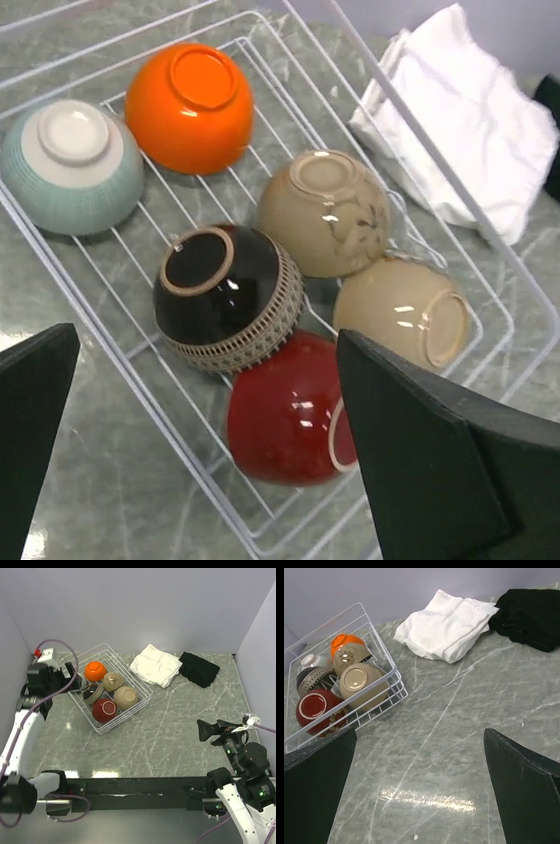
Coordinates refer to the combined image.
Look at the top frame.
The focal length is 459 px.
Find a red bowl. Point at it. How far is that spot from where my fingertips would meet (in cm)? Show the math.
Where the fingertips would meet: at (205, 337), depth ≈ 14.9 cm
Red bowl: at (289, 415), depth ≈ 28.5 cm
Ahead = object depth - fingertip depth = 28.5 - 14.9 = 13.6 cm
Right of the fingertips ≈ 4.7 cm
Down from the fingertips ≈ 6.5 cm
Straight-line distance = sqrt(ahead^2 + right^2 + down^2) = sqrt(13.6^2 + 4.7^2 + 6.5^2) = 15.8 cm
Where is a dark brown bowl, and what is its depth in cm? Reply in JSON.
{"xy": [227, 298], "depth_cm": 28.4}
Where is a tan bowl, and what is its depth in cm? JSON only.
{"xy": [324, 210], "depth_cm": 32.7}
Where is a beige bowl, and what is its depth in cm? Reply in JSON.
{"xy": [400, 310], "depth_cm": 33.1}
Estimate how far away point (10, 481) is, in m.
0.107
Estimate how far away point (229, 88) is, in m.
0.363
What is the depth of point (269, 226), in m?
0.354
